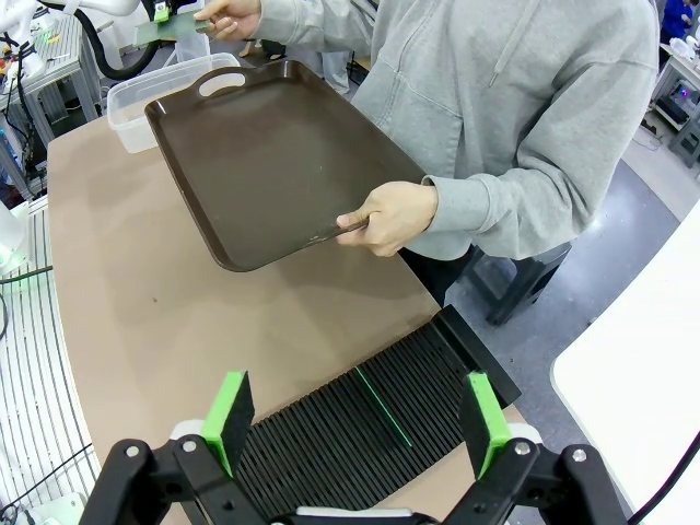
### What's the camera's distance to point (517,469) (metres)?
roughly 0.082 m

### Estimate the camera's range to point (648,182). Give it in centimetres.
roughly 227.3 cm

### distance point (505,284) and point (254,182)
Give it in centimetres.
roughly 141.8 cm

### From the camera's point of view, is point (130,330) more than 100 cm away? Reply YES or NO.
NO

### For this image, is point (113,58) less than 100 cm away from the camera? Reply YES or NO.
NO

